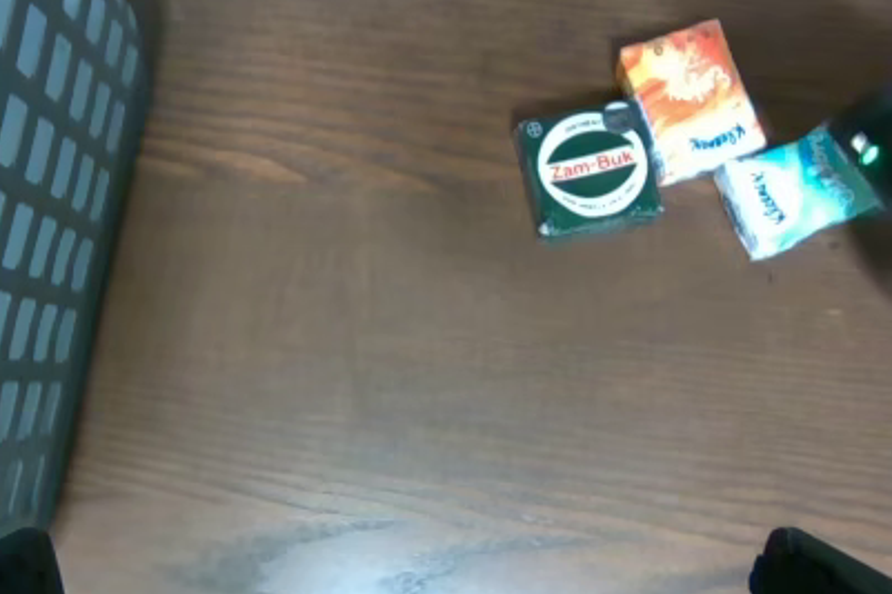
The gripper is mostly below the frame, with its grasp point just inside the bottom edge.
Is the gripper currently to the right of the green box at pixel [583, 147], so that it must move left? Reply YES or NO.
NO
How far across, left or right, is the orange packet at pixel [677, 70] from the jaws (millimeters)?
143 mm to the right
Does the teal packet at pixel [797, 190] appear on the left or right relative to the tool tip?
right
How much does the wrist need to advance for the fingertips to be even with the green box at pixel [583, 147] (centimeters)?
30.2 cm
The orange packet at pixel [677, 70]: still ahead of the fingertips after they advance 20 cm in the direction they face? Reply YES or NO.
YES
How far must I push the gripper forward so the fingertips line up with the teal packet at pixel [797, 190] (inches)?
10.8 in
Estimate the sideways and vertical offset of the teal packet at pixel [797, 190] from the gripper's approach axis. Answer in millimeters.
196 mm to the right; 28 mm down
